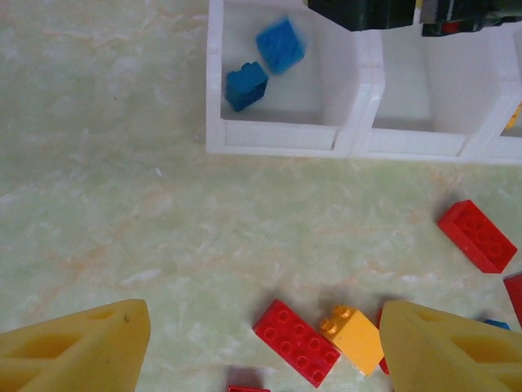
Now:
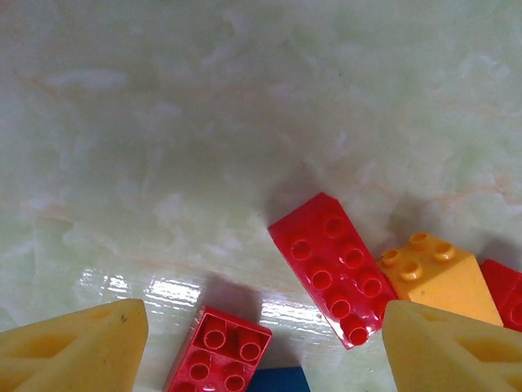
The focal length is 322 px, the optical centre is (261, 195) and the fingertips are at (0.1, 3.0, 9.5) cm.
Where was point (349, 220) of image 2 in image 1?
[291, 310]
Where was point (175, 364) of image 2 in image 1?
out of view
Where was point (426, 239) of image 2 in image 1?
[338, 308]
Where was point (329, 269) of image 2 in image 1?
[288, 340]
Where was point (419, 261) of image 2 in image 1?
[336, 321]
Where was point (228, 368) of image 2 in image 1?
out of view
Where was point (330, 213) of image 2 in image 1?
[279, 309]
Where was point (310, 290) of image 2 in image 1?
[282, 356]
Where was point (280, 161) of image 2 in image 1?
[248, 288]
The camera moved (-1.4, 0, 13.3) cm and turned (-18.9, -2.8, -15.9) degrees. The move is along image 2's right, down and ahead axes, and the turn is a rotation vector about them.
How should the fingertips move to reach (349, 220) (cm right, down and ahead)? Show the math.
Same point in image 1: (291, 310)
Lens distortion: small
With the camera's turn undone = (291, 310) rotated by (18.9, 2.8, 15.9) degrees = (288, 206)
Disparity in x = 288 - 349 = -61 px
Pixels from centre = 288 - 261 = 27 px
Depth = (focal length * move right - pixels from centre * move ahead) / disparity = (322 * (-1.4) - 27 * 13.3) / (-61) = (-450.8 - 359.1) / (-61) = -809.9 / (-61) = 13.3 cm
Right of the camera = (x - centre x) * depth / focal length = (349 - 261) * 13.3 / 322 = 3.6 cm
Down from the camera = (y - centre y) * depth / focal length = (220 - 195) * 13.3 / 322 = 1.0 cm
Offset = (right, down, depth) - fingertips = (3.6, 1.0, 13.3) - (0.1, 3.0, 9.5) = (3.5, -2.0, 3.8) cm
Between the fingers? no
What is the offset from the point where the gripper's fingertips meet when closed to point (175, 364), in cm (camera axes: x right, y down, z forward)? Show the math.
Same point in image 1: out of view, so can't triangulate
Depth by eye: about 14.6 cm
Right of the camera = (x - centre x) * depth / focal length = (175 - 261) * 14.6 / 322 = -3.9 cm
Down from the camera = (y - centre y) * depth / focal length = (364 - 195) * 14.6 / 322 = 7.7 cm
Offset = (right, down, depth) - fingertips = (-3.9, 7.7, 14.6) - (0.1, 3.0, 9.5) = (-4.0, 4.7, 5.1) cm
Between the fingers? no
